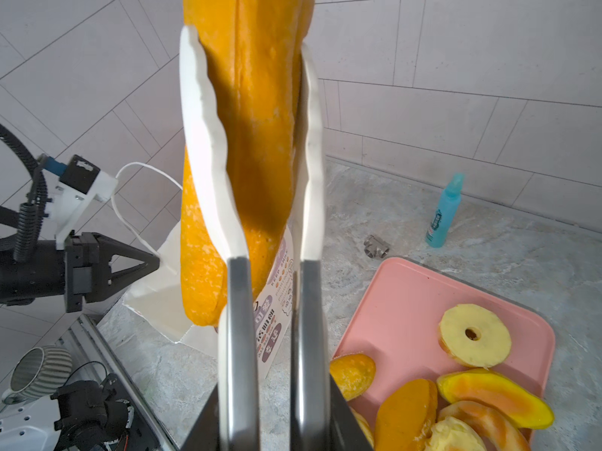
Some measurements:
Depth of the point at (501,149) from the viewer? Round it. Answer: Somewhere near 52 centimeters.
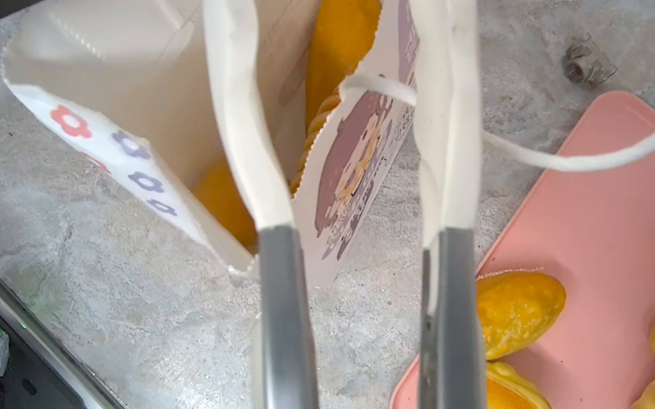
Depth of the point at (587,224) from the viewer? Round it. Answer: Somewhere near 39 centimeters.
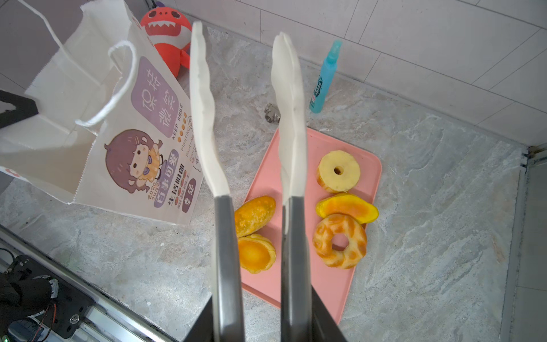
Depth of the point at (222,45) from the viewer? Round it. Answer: Somewhere near 58 centimeters.
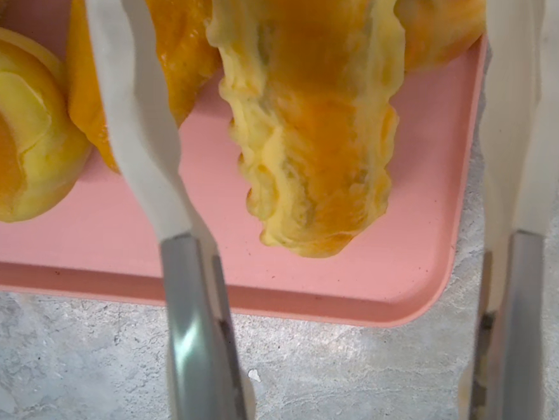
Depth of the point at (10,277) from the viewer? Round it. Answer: Somewhere near 23 centimeters.
